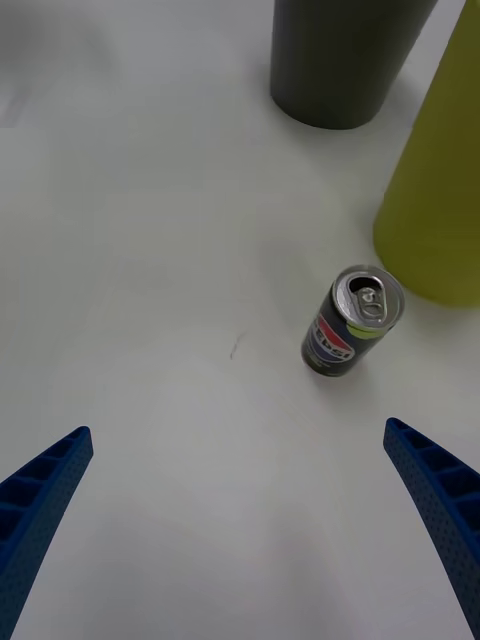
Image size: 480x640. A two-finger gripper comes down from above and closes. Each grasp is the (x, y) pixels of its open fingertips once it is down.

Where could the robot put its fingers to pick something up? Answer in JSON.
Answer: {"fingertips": [[314, 286], [393, 346]]}

